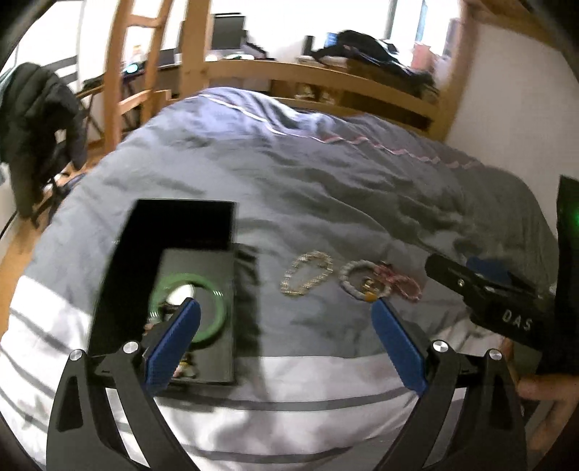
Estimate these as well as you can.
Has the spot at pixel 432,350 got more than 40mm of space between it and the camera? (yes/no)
yes
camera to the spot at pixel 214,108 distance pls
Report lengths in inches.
around 16.1in
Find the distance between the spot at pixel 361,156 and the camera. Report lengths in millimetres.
around 457mm
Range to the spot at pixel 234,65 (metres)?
around 0.580m
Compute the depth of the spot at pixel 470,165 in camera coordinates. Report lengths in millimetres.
around 544mm
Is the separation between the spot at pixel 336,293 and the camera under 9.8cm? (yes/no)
no
